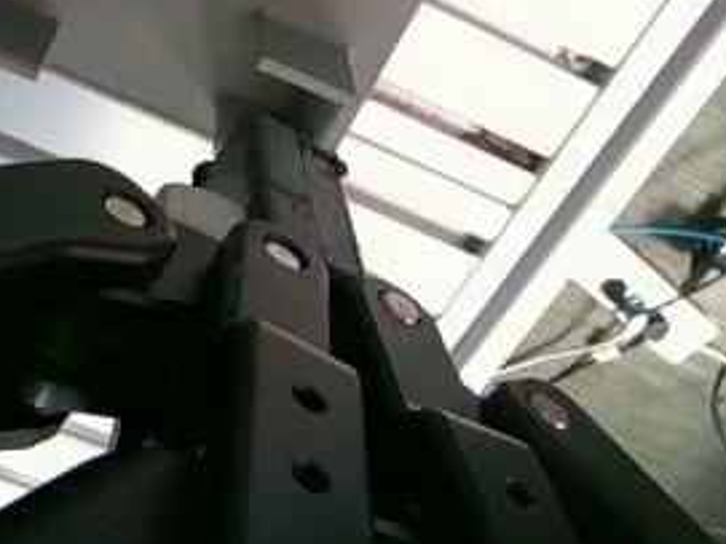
Q1. How much larger is the depth of the spot at (253, 89) than that of the spot at (247, 529)?
Options: 13.5 cm | 29.5 cm
A1. 29.5 cm

Q2. If you measured from the camera, would the spot at (212, 459) or the spot at (154, 282) be closer?
Options: the spot at (212, 459) | the spot at (154, 282)
A2. the spot at (212, 459)

Q3. If I'm looking through this camera, how far away is the spot at (76, 384)?
Options: 10.7 cm | 42.8 cm | 21.4 cm
A3. 10.7 cm

Q4. For the log: distance between the spot at (76, 384) and the spot at (405, 151)?
Options: 18.9 cm | 29.8 cm
A4. 29.8 cm

